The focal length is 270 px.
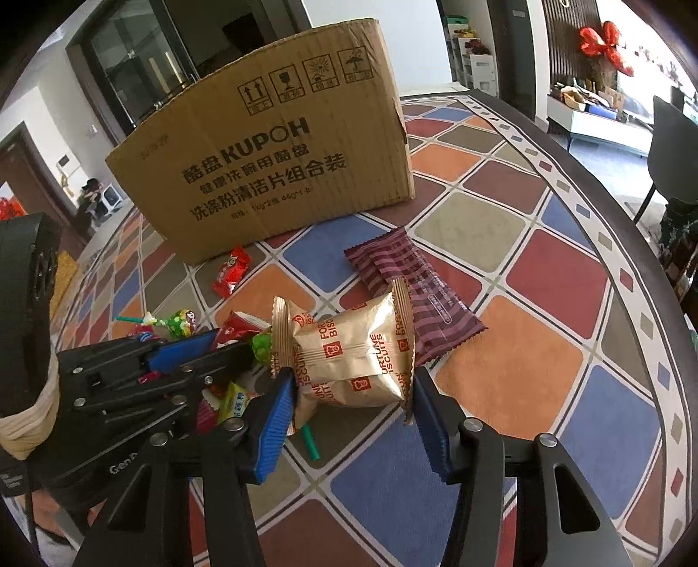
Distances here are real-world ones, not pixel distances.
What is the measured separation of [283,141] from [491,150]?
0.729ft

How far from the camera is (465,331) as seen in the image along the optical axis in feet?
0.43

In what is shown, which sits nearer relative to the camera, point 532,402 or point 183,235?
point 532,402

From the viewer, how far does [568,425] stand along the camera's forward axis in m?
0.09

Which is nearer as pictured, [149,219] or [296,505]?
[296,505]

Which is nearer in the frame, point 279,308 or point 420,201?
point 279,308

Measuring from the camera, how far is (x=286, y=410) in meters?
0.10

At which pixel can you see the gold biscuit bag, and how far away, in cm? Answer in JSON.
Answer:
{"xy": [353, 353], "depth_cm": 10.3}

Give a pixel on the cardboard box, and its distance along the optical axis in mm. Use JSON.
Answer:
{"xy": [279, 165], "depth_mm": 168}

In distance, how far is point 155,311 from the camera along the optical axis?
22.7cm

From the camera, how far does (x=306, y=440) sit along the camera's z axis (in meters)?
0.12

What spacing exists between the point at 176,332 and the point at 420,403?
17.8 cm

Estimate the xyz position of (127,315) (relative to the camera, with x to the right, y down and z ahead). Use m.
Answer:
(-0.276, 0.018, 0.244)

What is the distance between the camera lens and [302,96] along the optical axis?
0.13m

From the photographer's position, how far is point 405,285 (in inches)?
4.68

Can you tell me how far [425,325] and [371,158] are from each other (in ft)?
0.40

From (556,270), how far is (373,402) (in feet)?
0.47

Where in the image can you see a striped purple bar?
[415,287]

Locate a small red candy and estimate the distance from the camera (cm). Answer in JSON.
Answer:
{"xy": [230, 271], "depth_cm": 19.9}

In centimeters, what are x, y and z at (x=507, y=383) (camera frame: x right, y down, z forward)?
(7.7, 4.2, 11.4)

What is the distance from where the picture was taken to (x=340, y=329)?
0.353 feet
